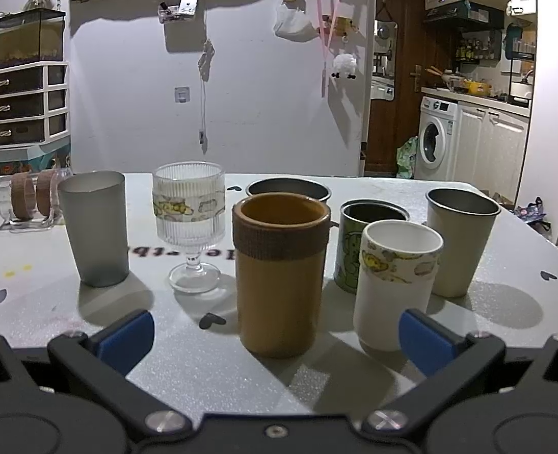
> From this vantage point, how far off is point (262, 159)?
4.6 ft.
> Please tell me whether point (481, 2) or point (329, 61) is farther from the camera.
Point (481, 2).
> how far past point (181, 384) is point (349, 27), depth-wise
3.0 ft.
